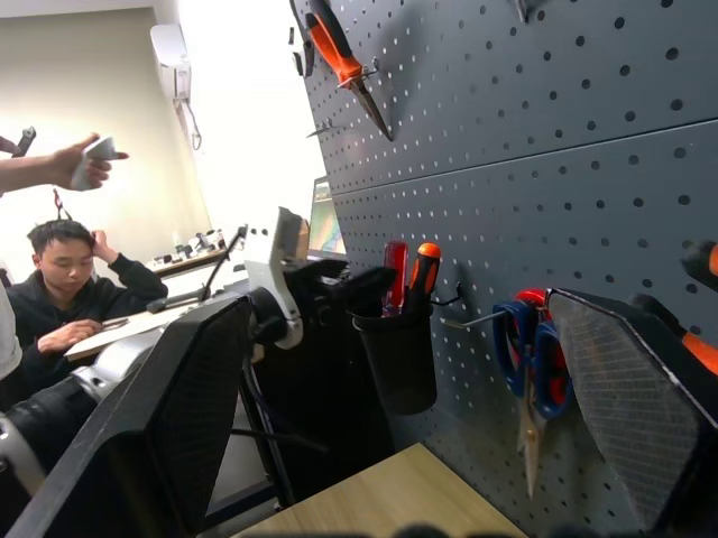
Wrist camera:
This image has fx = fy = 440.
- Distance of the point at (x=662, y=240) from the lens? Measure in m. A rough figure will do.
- 0.24m
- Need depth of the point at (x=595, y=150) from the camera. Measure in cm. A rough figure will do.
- 26cm
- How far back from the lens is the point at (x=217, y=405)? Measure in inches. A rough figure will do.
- 3in
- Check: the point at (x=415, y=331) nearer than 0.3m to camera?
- No
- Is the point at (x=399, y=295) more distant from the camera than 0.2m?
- Yes
